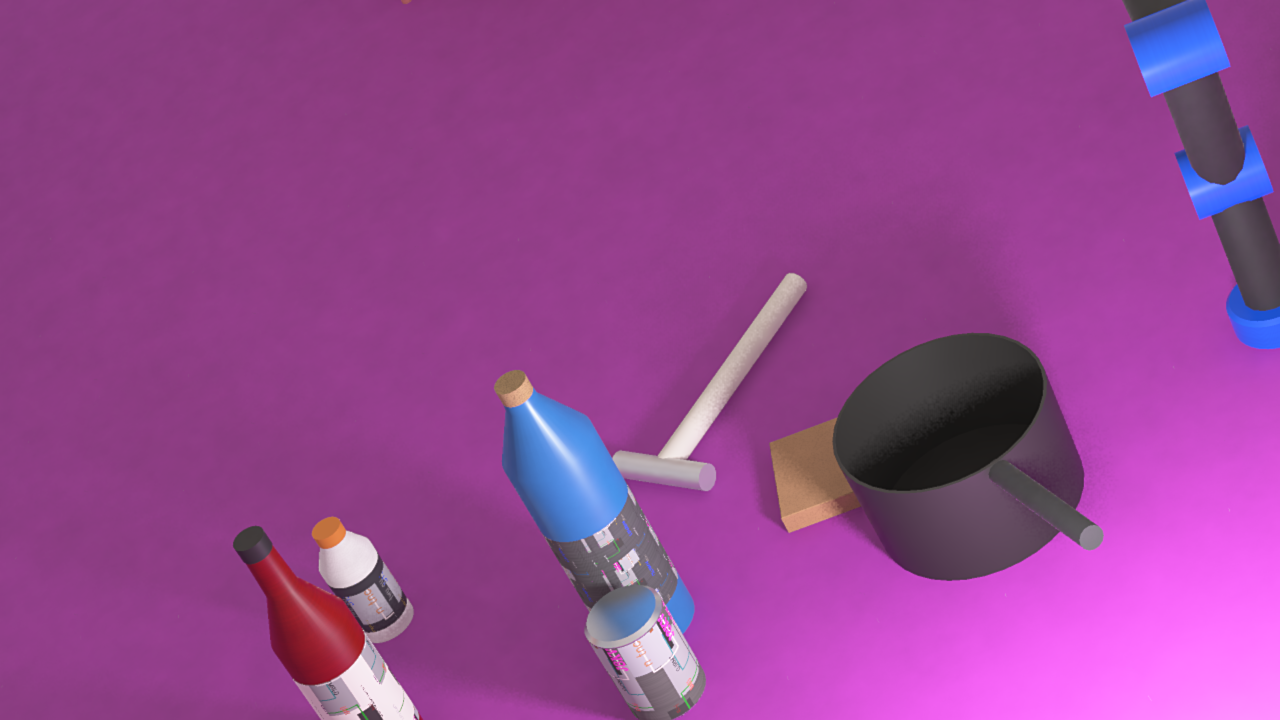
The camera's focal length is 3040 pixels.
the pot at [948, 438] depth estimate - 9.3 feet
the spot at pixel [1008, 506] range from camera - 8.6 feet
est. distance the pot at [948, 438] to the box at [810, 477] - 0.4 feet
the bottle at [582, 500] camera range - 8.7 feet
depth at the box at [810, 477] - 9.3 feet
straight-line distance the can at [645, 653] to the bottle at [582, 500] - 0.5 feet
the can at [645, 653] camera range - 8.7 feet
